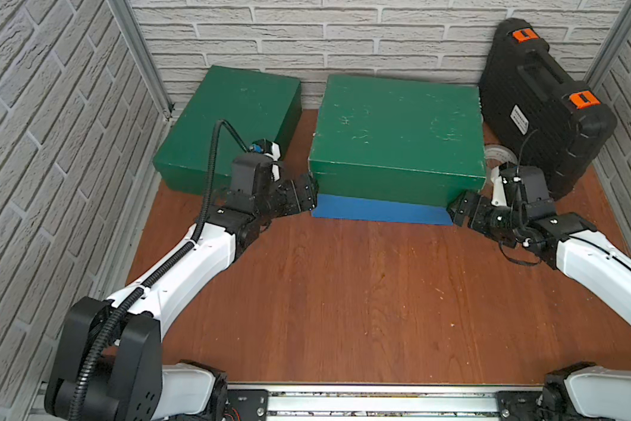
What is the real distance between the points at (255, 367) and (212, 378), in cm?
17.2
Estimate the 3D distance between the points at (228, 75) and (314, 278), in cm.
58.4
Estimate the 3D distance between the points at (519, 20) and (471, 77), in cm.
21.5
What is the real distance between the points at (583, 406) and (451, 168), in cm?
41.0
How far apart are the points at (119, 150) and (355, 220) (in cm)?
59.4
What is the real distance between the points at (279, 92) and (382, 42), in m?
0.297
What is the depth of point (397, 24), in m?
1.070
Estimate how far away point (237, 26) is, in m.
1.079
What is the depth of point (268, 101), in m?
1.091
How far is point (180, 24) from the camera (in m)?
1.069
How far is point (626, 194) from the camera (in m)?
1.052
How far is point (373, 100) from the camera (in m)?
0.919
